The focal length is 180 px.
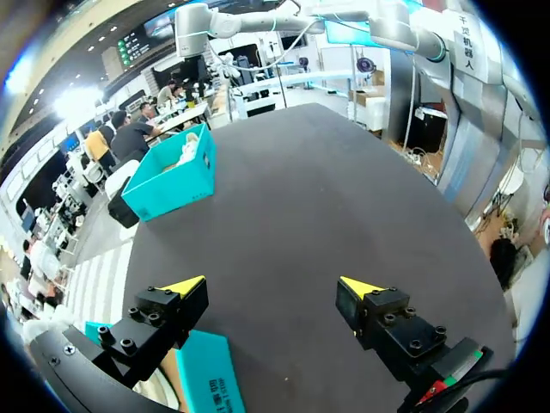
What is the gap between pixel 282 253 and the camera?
0.369m

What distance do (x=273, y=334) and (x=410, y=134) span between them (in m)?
2.336

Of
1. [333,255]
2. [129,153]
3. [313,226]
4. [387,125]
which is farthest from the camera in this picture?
[387,125]

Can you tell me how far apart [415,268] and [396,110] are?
2.050 metres

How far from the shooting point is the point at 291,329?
0.263m

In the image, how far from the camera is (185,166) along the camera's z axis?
44.9 centimetres

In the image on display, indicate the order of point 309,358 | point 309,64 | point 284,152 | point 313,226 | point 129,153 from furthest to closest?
point 309,64
point 129,153
point 284,152
point 313,226
point 309,358

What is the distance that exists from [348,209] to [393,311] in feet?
1.214

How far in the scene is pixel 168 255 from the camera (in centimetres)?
42.3

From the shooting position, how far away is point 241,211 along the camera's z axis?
473 millimetres

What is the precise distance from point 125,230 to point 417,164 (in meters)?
2.911

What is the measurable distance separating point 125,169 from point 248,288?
1.519 m

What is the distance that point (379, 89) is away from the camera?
1568 mm

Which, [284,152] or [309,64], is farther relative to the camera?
[309,64]

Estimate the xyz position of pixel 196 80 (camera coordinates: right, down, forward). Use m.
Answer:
(-0.249, -0.423, 0.438)

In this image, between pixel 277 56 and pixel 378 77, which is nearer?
pixel 378 77

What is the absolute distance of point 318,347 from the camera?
0.232m

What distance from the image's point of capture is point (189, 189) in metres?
0.507

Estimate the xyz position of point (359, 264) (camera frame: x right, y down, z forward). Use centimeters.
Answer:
(16.7, 10.4, 31.3)

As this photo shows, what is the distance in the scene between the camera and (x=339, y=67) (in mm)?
3076

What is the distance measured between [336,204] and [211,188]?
373mm

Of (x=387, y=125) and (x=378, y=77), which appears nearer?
(x=387, y=125)

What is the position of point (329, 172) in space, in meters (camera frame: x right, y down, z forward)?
(0.165, -0.113, 0.507)
